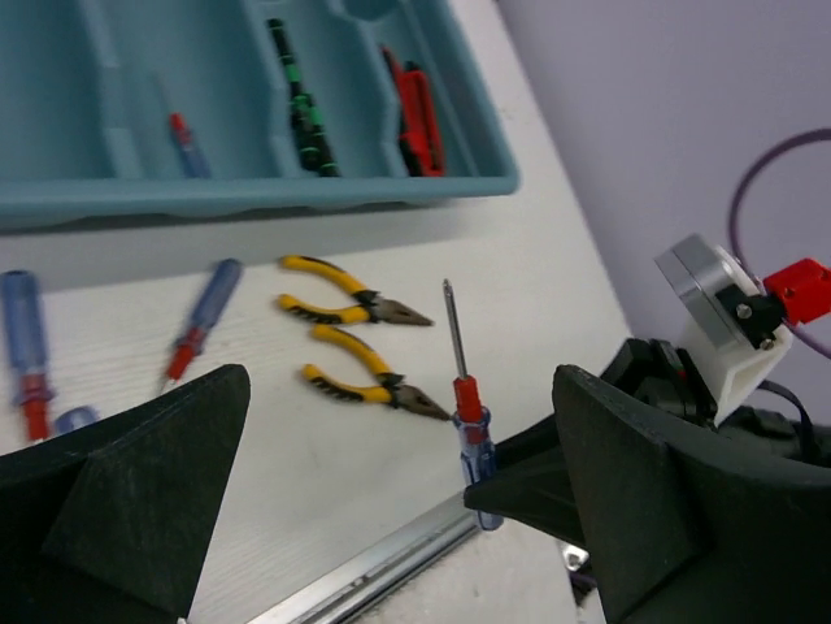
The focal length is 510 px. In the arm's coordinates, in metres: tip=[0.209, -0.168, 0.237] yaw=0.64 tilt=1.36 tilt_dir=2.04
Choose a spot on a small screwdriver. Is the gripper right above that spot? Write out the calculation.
Small screwdriver: at (471, 419)
Going straight down, the gripper lands at: (174, 465)
Error right in the image ≈ 0.089 m
Error up in the image ≈ 0.010 m
Image right, in the arm's axes = (cos(yaw), sin(yaw)) = (cos(0.64), sin(0.64)) = (0.802, 0.597)
Image up, in the arm's axes = (-sin(yaw), cos(yaw)) = (-0.597, 0.802)
Move = error right · image right + error up · image up = 0.089 · (0.802, 0.597) + 0.010 · (-0.597, 0.802) = (0.065, 0.061) m
Target = tip + move = (0.209, -0.168) + (0.065, 0.061) = (0.274, -0.107) m
Length of the move = √(0.065² + 0.061²) = 0.089 m
Lined up (within 0.02 m)? 0.089 ≥ 0.02, so no
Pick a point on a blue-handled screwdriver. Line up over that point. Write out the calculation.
Blue-handled screwdriver: at (21, 293)
Going straight down, the gripper lands at: (174, 465)
Error right in the image ≈ -0.105 m
Error up in the image ≈ 0.087 m
Image right, in the arm's axes = (cos(yaw), sin(yaw)) = (cos(0.64), sin(0.64)) = (0.802, 0.597)
Image up, in the arm's axes = (-sin(yaw), cos(yaw)) = (-0.597, 0.802)
Move = error right · image right + error up · image up = -0.105 · (0.802, 0.597) + 0.087 · (-0.597, 0.802) = (-0.136, 0.007) m
Target = tip + move = (0.209, -0.168) + (-0.136, 0.007) = (0.073, -0.161) m
Length of the move = √((-0.136)² + 0.007²) = 0.136 m
Lined up before the move (within 0.02 m)? 0.136 ≥ 0.02, so no
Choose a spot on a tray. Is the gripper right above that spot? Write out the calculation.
Tray: at (91, 68)
Going straight down, the gripper lands at: (174, 465)
Error right in the image ≈ -0.105 m
Error up in the image ≈ 0.217 m
Image right, in the arm's axes = (cos(yaw), sin(yaw)) = (cos(0.64), sin(0.64)) = (0.802, 0.597)
Image up, in the arm's axes = (-sin(yaw), cos(yaw)) = (-0.597, 0.802)
Move = error right · image right + error up · image up = -0.105 · (0.802, 0.597) + 0.217 · (-0.597, 0.802) = (-0.214, 0.111) m
Target = tip + move = (0.209, -0.168) + (-0.214, 0.111) = (-0.005, -0.057) m
Length of the move = √((-0.214)² + 0.111²) = 0.241 m
Lined up (within 0.02 m)? 0.241 ≥ 0.02, so no
